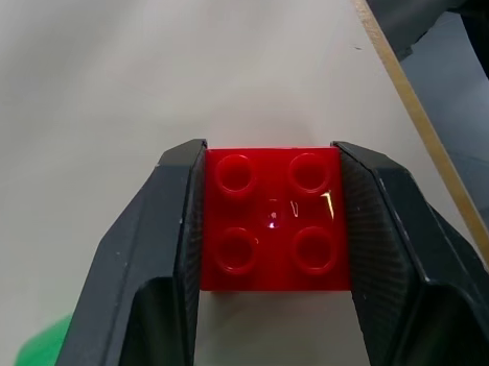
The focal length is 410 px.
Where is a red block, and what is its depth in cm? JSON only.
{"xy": [275, 220], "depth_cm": 9.0}
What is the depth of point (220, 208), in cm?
9.1
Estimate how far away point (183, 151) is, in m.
0.091
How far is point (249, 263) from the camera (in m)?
0.087
